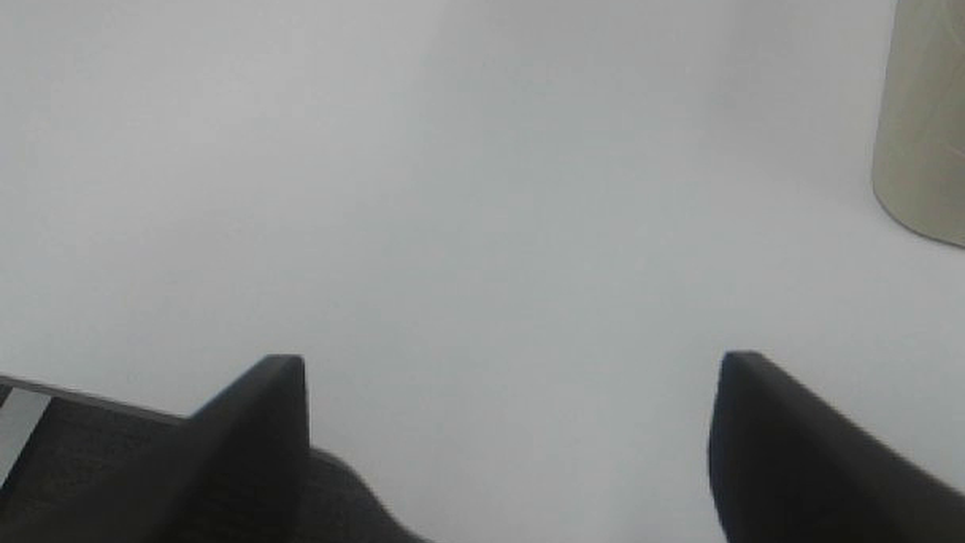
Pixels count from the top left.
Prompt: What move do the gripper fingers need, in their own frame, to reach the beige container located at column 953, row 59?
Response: The move is 6.6 in right, 0.7 in up and 7.5 in forward.

